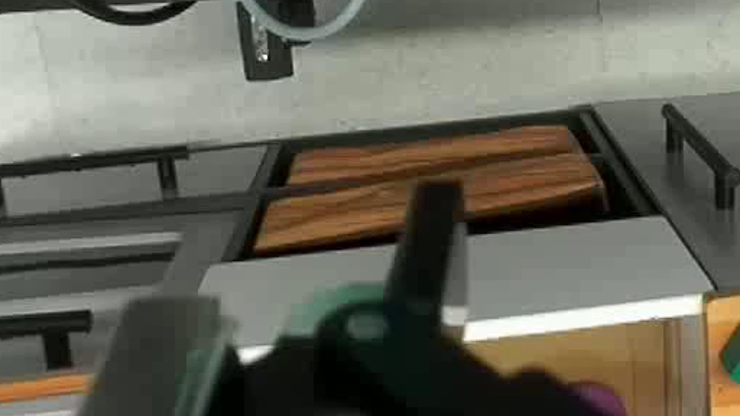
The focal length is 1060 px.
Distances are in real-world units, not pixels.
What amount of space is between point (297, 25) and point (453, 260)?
1.202 ft

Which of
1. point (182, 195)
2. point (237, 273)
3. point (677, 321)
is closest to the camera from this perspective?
point (677, 321)

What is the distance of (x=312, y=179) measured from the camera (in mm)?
1110

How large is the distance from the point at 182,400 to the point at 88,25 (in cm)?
122.3

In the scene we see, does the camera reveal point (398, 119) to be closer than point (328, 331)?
No

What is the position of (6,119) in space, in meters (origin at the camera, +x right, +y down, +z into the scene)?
(-0.410, -0.107, 1.319)

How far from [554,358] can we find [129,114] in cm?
70.0

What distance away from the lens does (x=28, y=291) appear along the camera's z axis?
97.5 cm

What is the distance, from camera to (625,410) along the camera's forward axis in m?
0.771

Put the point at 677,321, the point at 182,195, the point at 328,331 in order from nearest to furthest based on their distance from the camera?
the point at 328,331
the point at 677,321
the point at 182,195

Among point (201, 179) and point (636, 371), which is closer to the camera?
point (636, 371)

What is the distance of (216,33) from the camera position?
125.5 cm

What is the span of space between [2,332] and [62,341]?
5.0cm

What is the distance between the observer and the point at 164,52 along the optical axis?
1269 mm

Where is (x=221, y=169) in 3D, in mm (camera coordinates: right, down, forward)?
(-156, -44, 1206)

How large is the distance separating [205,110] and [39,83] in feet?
0.616

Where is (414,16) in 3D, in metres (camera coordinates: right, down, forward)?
(0.050, -0.219, 1.211)

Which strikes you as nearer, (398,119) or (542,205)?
(542,205)

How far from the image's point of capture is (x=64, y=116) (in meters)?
1.308

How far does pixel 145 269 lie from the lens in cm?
98.6

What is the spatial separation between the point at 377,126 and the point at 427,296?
114.2 cm

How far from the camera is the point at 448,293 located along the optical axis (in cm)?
13.0

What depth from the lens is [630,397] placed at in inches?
30.68
